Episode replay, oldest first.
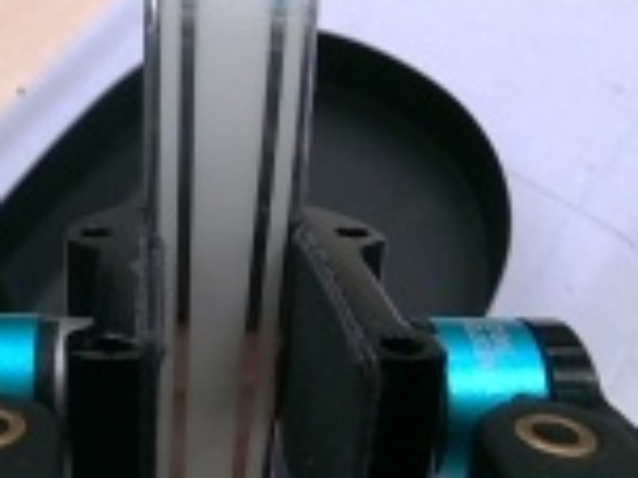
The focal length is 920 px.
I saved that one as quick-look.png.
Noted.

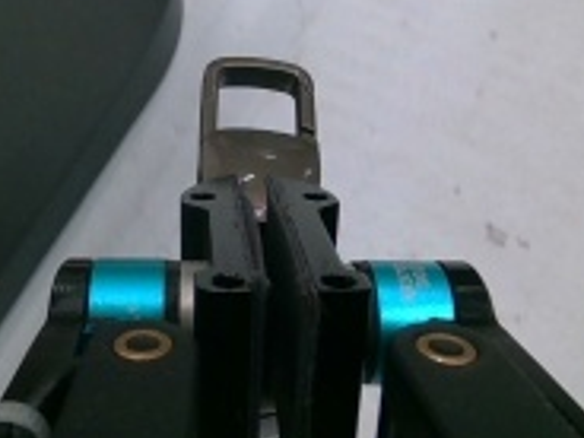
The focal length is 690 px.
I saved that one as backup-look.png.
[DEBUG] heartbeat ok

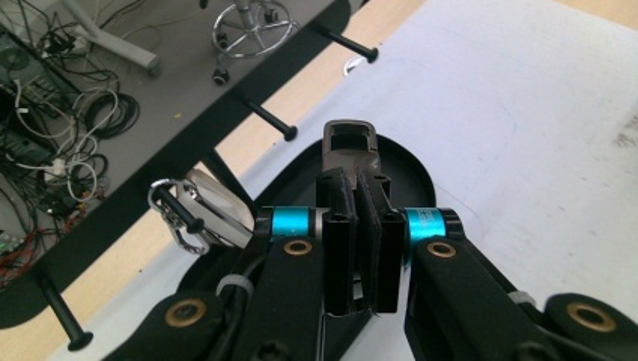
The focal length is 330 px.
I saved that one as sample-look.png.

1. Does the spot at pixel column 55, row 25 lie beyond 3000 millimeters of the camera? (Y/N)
N
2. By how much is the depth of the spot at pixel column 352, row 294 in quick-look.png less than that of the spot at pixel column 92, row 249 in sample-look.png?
70 millimeters
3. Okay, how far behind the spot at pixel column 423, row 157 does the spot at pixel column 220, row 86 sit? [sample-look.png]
937 millimeters
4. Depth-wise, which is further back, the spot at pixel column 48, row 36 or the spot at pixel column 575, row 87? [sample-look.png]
The spot at pixel column 48, row 36
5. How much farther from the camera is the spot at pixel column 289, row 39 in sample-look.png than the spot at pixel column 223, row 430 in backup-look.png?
100 millimeters
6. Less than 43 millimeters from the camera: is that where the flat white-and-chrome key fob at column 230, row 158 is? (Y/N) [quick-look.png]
N
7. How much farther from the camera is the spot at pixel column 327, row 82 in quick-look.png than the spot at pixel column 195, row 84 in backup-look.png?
82 millimeters
